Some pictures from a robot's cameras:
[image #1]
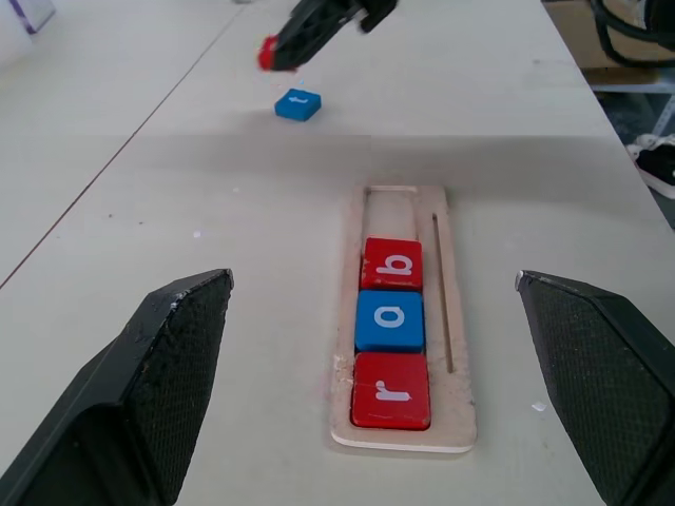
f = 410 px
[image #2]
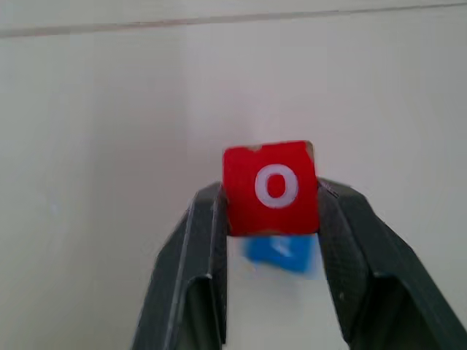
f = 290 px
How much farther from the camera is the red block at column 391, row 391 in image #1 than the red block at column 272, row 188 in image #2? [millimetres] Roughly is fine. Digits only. 75
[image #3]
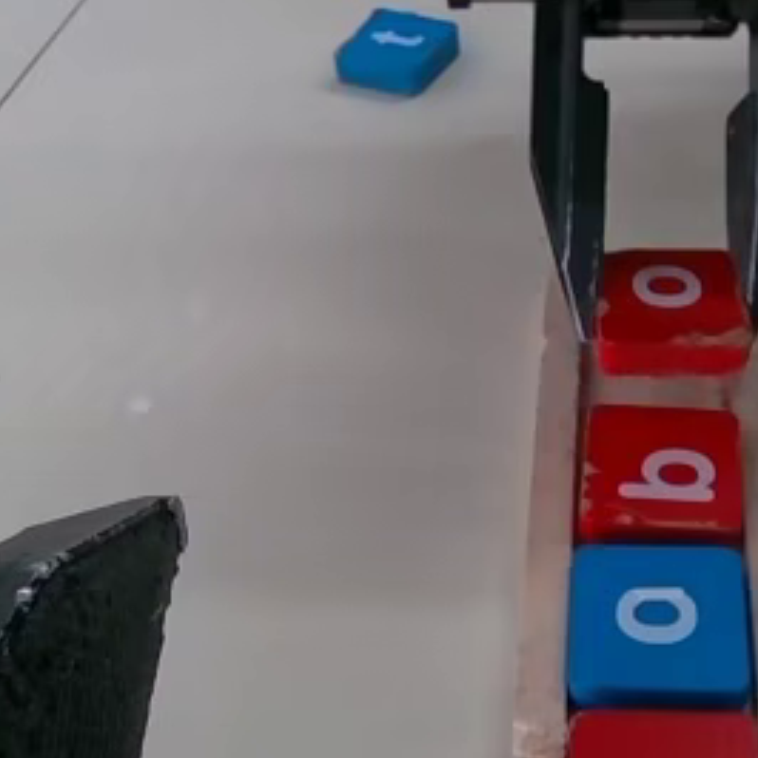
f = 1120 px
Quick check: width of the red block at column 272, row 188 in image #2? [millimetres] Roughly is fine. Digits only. 31
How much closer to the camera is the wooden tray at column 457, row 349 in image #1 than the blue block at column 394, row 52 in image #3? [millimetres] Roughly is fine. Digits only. 156
